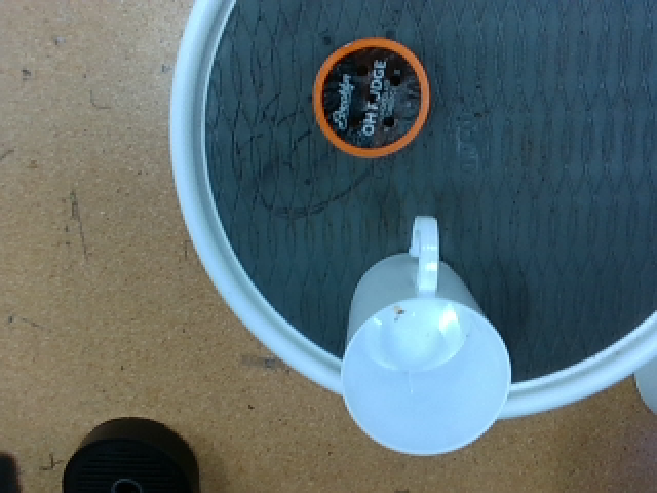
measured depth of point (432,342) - 33.6 cm
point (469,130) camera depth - 32.0 cm
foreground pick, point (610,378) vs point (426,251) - point (426,251)
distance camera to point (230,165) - 32.9 cm
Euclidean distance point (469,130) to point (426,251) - 8.6 cm
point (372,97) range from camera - 27.8 cm
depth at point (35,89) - 49.5 cm
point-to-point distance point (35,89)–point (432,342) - 37.1 cm
